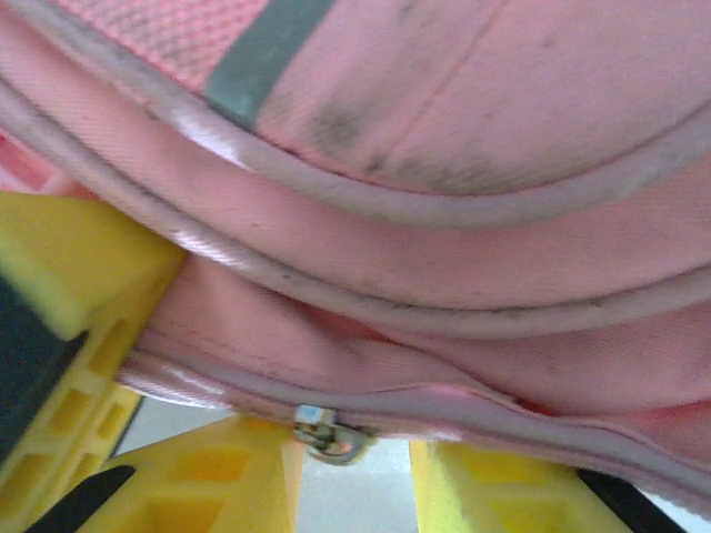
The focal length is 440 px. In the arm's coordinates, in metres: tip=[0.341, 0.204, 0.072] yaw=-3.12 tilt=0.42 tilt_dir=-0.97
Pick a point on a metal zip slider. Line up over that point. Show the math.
Metal zip slider: at (328, 431)
Spot straight below the gripper: (359, 422)
Error right in the picture ≈ -0.001 m
Error up in the picture ≈ 0.009 m, after correcting for the viewing angle (in raw pixels, the point is below the landing spot)
Picture right, in the arm's axes = (cos(yaw), sin(yaw)) = (cos(-3.12), sin(-3.12)) = (-1.000, -0.022)
Picture up, in the arm's axes = (-sin(yaw), cos(yaw)) = (0.022, -1.000)
Move = error right × picture right + error up × picture up = -0.001 × (-1.000, -0.022) + 0.009 × (0.022, -1.000) = (0.001, -0.009) m
Target = tip + move = (0.341, 0.204) + (0.001, -0.009) = (0.342, 0.195) m
Distance to move = √(0.001² + (-0.009)²) = 0.009 m
Lined up to begin with (within 0.02 m)? 0.009 < 0.02, so yes
